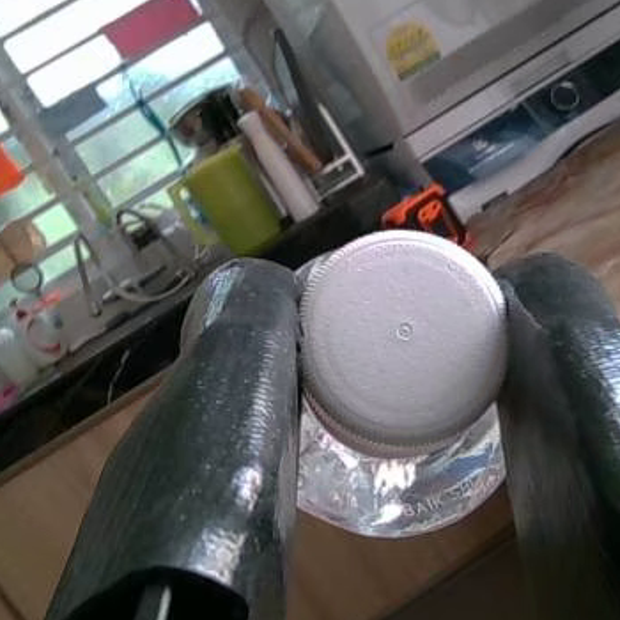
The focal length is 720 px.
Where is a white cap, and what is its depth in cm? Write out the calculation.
Location: (404, 346)
Opposite edges: (403, 231), (403, 454)
Span in pixels = 454 - 231 = 223 px
Physical span ≈ 2.9 cm
Distance = focal length * physical span / span in pixels = 720 * 2.9 / 223 = 9.4 cm
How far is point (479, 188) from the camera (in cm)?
121.8
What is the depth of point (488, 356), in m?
0.091
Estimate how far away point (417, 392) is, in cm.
9.0
